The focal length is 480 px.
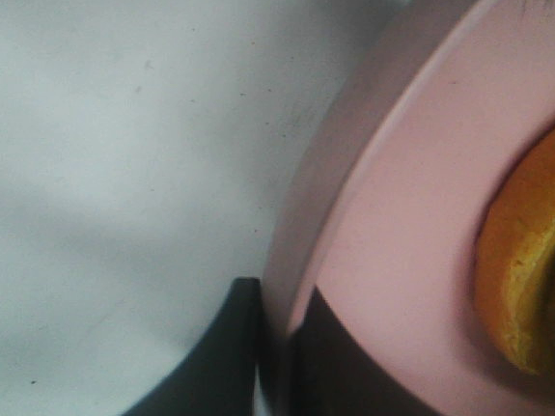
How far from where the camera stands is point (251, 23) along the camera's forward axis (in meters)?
0.199

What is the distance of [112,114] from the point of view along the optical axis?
18.4 cm

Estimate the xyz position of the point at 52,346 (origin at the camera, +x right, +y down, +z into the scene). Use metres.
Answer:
(-0.097, 0.060, 0.211)

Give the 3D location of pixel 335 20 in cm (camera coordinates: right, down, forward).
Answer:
(2.6, -8.5, 21.8)

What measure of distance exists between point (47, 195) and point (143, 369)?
0.104 metres

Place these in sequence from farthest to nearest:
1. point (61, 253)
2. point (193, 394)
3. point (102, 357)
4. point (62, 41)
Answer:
point (102, 357) → point (61, 253) → point (62, 41) → point (193, 394)

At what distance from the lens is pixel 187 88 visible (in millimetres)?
196

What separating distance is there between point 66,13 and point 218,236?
11.6cm

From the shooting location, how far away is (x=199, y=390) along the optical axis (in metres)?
0.072

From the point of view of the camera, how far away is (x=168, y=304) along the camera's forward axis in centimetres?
23.4

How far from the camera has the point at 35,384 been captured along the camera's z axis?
214 millimetres

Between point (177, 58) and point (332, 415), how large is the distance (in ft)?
0.517

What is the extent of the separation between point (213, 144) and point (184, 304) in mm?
82

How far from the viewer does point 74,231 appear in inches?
7.69

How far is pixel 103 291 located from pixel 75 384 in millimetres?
49

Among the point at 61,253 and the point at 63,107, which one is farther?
the point at 61,253

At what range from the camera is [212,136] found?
21.0 cm

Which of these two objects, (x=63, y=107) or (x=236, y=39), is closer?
(x=63, y=107)

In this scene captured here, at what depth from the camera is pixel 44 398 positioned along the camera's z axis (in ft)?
0.718

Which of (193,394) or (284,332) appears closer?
(193,394)

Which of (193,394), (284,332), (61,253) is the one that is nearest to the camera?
(193,394)

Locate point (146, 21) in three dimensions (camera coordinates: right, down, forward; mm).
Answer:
(-49, -69, 177)

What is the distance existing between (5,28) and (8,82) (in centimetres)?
1.8
